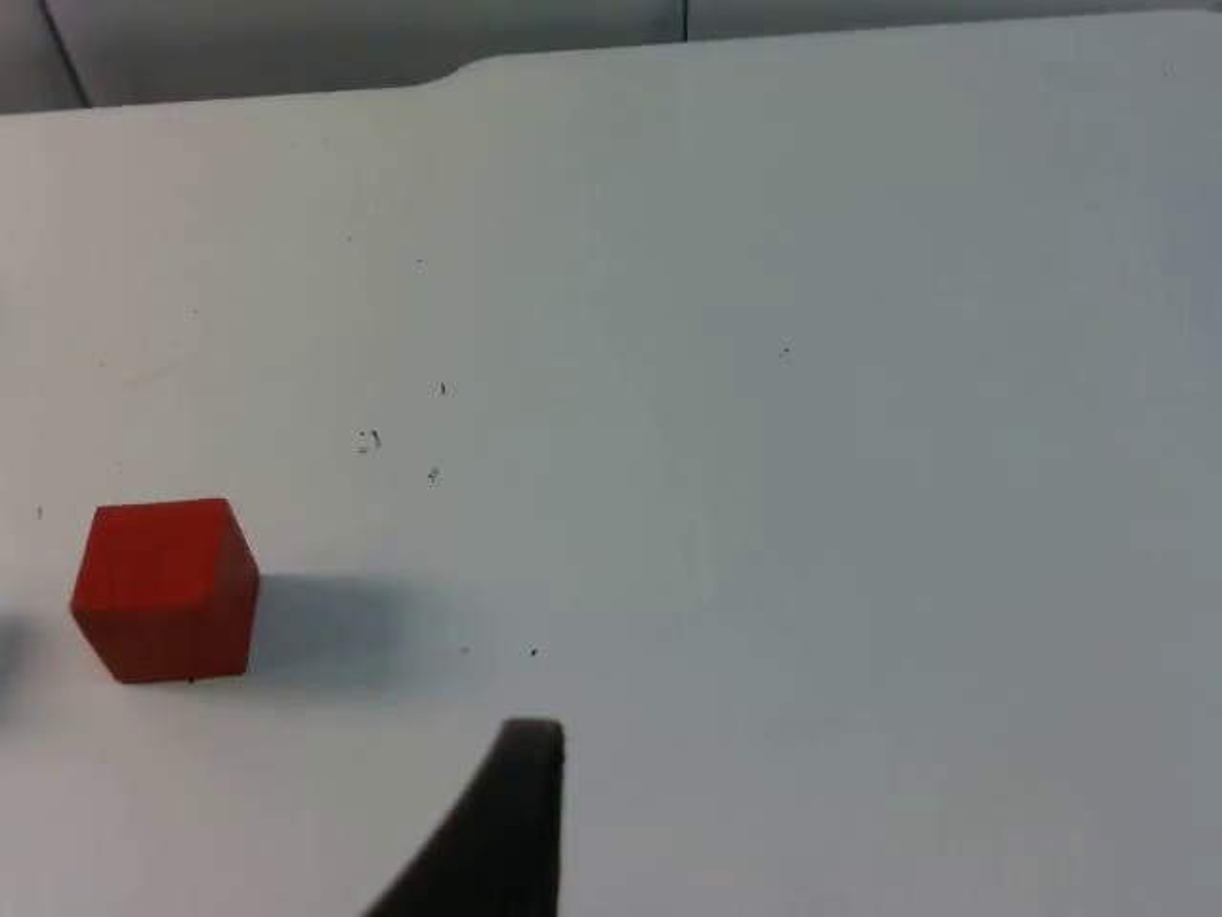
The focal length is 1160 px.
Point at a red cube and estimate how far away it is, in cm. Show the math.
Location: (167, 589)
Opposite edges: (70, 596), (257, 587)
Span in the image = √((257 - 70)² + (596 - 587)²) = 187 px
True span ≈ 7.1 cm
Depth = focal length · true span / span in the image = 1160 · 7.1 / 187 = 44.0 cm
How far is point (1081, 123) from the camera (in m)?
0.67
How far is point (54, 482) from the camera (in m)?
0.52
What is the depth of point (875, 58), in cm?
72.4
